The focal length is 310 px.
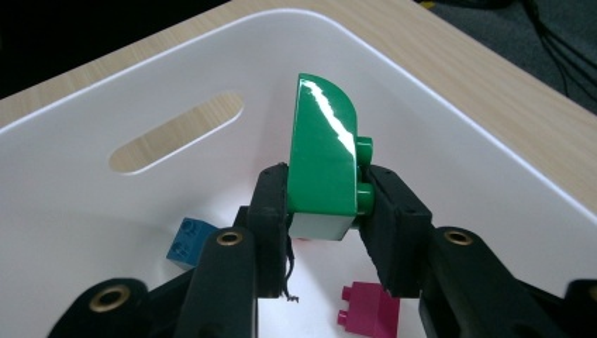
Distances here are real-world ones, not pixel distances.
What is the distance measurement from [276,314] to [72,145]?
0.164m

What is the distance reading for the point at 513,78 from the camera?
12.72 inches

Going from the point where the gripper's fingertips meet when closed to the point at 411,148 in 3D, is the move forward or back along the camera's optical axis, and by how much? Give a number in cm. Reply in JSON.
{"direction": "forward", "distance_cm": 4.1}

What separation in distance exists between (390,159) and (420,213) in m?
0.105

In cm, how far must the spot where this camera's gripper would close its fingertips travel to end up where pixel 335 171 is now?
2.0

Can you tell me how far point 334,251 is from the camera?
0.773ft

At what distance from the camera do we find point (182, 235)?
215mm

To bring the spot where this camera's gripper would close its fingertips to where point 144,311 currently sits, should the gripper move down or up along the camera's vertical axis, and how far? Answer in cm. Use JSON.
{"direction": "down", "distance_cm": 1.8}

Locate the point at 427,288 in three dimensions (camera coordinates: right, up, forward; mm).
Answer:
(31, -28, 72)

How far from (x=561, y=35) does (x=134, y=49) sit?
165.6 cm

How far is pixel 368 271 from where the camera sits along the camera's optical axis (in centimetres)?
22.8

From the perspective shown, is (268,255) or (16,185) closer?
(268,255)

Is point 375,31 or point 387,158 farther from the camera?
point 375,31

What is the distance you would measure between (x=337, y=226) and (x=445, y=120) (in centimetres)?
7.1

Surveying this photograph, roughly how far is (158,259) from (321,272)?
0.403 feet

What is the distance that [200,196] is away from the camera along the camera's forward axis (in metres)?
0.236

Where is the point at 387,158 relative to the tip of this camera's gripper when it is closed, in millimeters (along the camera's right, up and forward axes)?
(43, 15, 63)

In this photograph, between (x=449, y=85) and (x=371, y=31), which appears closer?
(x=449, y=85)

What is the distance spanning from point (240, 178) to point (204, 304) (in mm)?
205

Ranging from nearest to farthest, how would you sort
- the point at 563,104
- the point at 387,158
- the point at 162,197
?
the point at 387,158 → the point at 162,197 → the point at 563,104

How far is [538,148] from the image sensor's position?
0.279 m

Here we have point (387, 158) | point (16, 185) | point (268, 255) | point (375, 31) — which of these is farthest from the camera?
point (375, 31)

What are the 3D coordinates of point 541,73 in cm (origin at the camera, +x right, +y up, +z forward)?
(96.6, 38.0, 119.8)

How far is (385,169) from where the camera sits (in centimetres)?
10.0

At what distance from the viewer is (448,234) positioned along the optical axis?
7.1 centimetres

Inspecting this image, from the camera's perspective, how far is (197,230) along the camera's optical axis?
21.6cm

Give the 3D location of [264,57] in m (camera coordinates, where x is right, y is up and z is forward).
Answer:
(-0.019, 0.065, 0.175)
